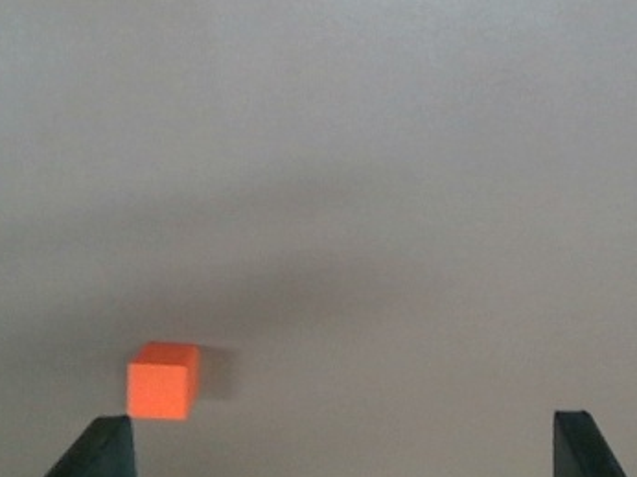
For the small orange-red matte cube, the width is 0.059 m.
